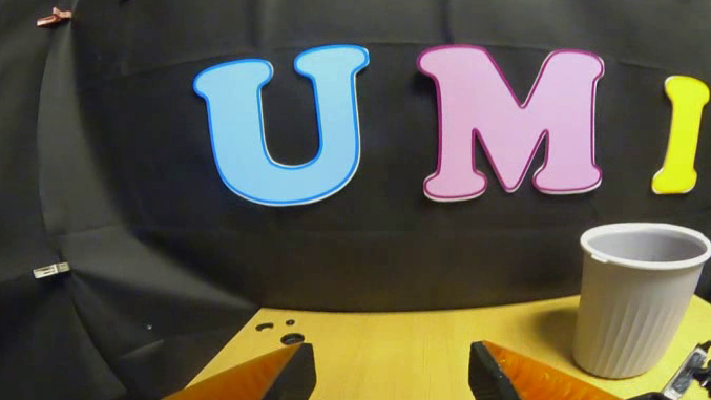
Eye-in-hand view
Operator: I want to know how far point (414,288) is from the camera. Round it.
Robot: Around 25in.
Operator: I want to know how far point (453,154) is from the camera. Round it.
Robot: Around 21in.
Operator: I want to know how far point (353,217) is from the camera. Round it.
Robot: Around 24in.
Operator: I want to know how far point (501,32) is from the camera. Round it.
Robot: Around 19in.
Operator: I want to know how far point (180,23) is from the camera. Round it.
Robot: Around 21in.
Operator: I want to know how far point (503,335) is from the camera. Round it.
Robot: Around 22in.
